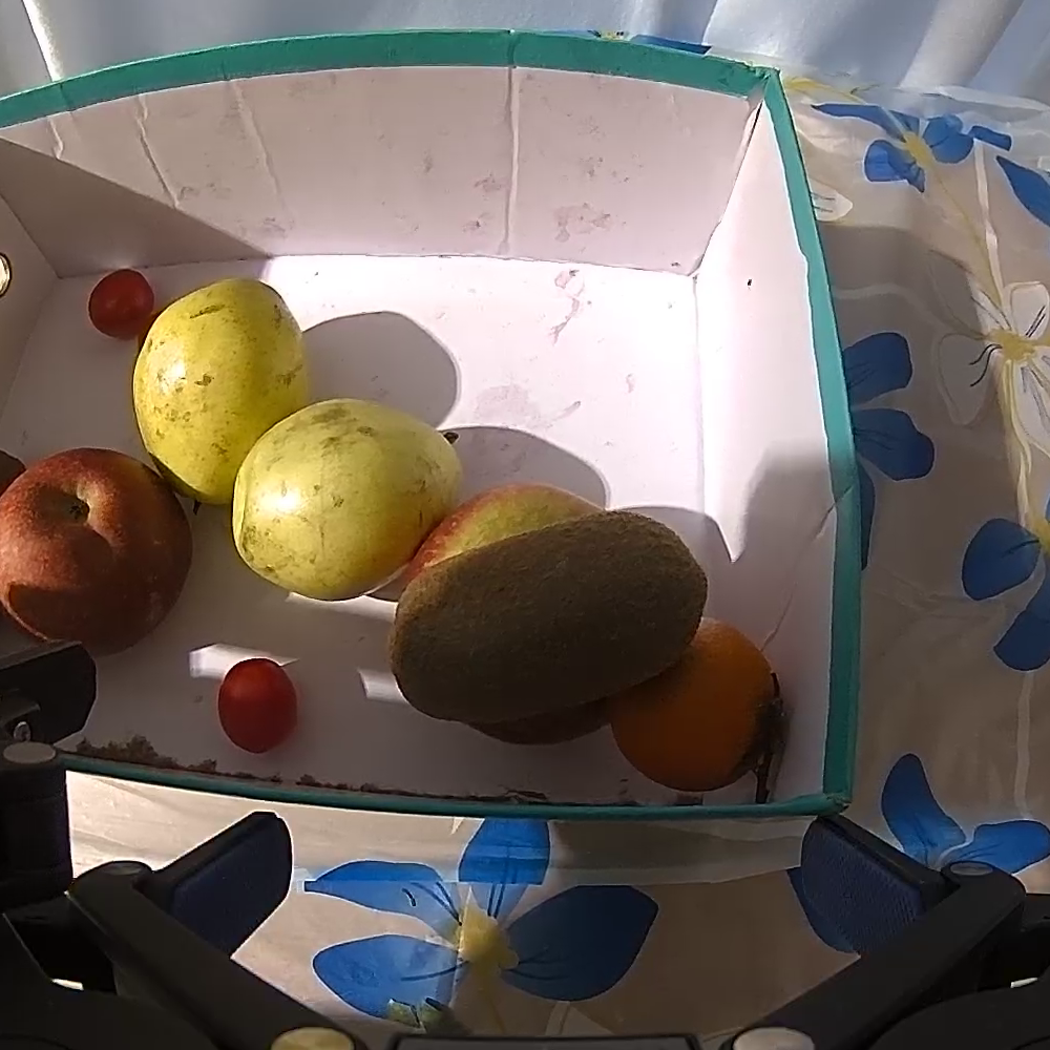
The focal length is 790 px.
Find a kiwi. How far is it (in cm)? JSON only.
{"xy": [560, 615], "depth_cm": 14.9}
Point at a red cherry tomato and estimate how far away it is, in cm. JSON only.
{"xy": [256, 696], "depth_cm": 21.8}
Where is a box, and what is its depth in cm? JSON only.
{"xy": [547, 246], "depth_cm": 27.0}
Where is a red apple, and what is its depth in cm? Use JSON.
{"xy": [87, 540], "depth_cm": 19.5}
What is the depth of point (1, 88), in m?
0.263
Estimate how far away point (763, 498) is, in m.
0.205
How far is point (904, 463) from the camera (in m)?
0.265
